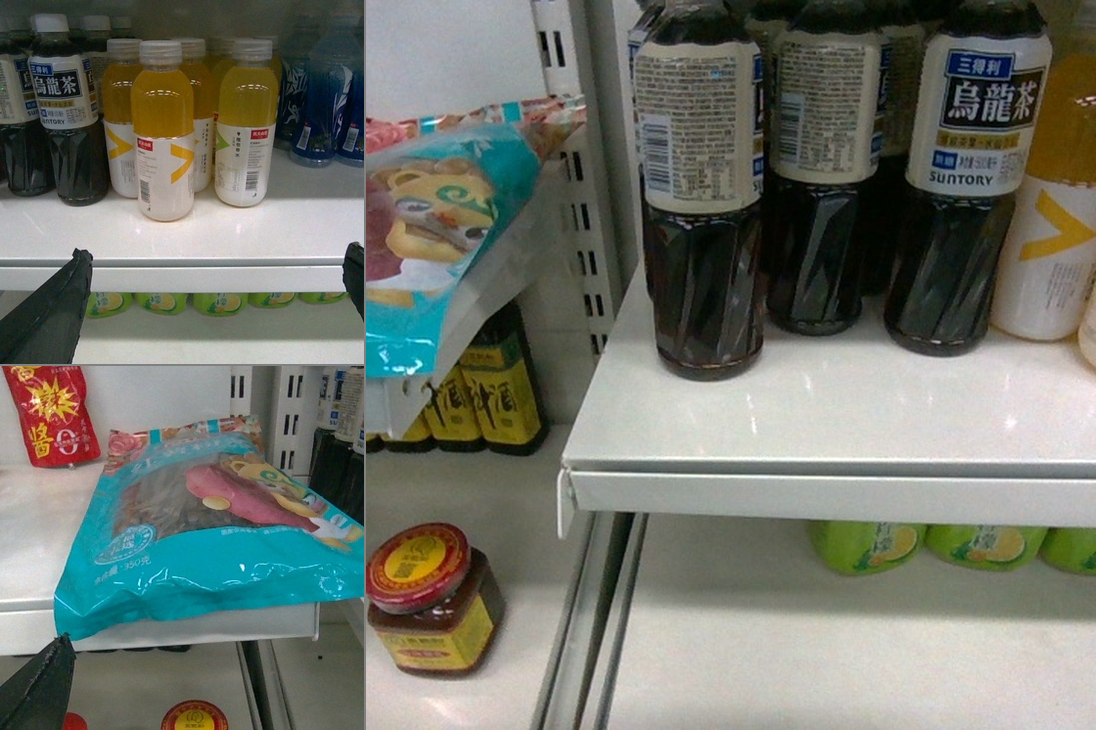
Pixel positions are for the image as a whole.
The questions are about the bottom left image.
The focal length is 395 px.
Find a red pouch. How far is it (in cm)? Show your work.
Location: (47, 403)
Edges: (15, 403), (85, 381)
Size in pixels = √((85 − 15)² + (403 − 381)²) = 73 px
Actual size ≈ 9.1 cm
Distance = focal length × actual size / size in pixels = 395 × 9.1 / 73 = 49.2 cm
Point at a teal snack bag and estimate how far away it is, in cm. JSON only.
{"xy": [218, 526], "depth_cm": 24.8}
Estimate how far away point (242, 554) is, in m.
0.232
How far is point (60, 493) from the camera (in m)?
0.428
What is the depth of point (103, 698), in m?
0.578
